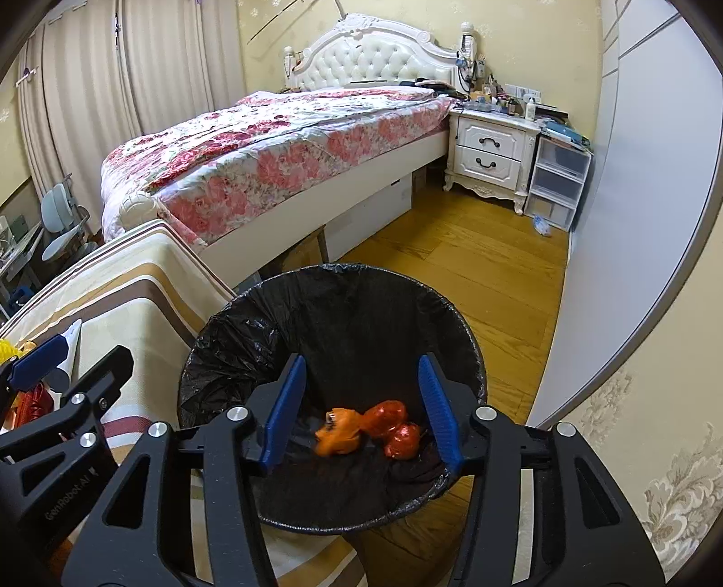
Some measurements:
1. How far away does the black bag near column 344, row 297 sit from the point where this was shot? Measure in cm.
About 31.7 centimeters.
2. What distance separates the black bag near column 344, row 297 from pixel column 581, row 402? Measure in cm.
That's roughly 47.3 centimeters.
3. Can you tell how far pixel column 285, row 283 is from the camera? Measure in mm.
Roughly 311 millimeters from the viewpoint.
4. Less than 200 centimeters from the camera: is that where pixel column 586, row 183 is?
Yes
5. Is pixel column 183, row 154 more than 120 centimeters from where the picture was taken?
No
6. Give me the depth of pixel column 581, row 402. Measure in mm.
The depth is 370 millimeters.
